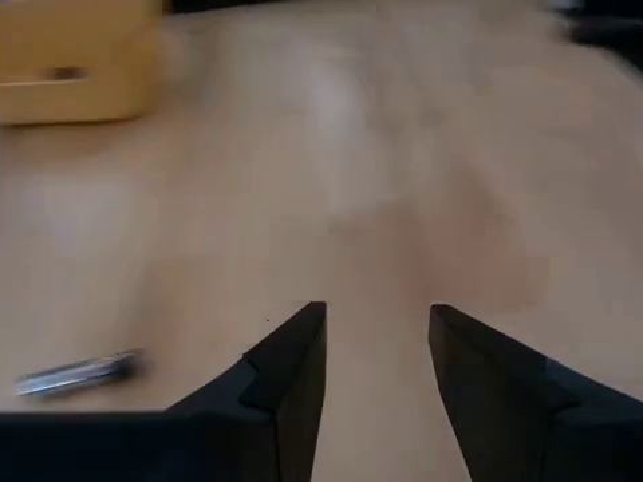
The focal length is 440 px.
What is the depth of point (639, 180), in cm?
23.7
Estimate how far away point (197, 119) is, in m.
0.314
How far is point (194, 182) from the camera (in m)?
0.263
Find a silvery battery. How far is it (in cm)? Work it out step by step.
Position in the image: (77, 375)
Opposite edges: (16, 391), (138, 360)
Apparent size = sqrt((138 - 16)^2 + (391 - 360)^2) = 126 px
Actual size: about 5.0 cm
Distance from the camera = focal length * actual size / apparent size = 440 * 5.0 / 126 = 17.5 cm
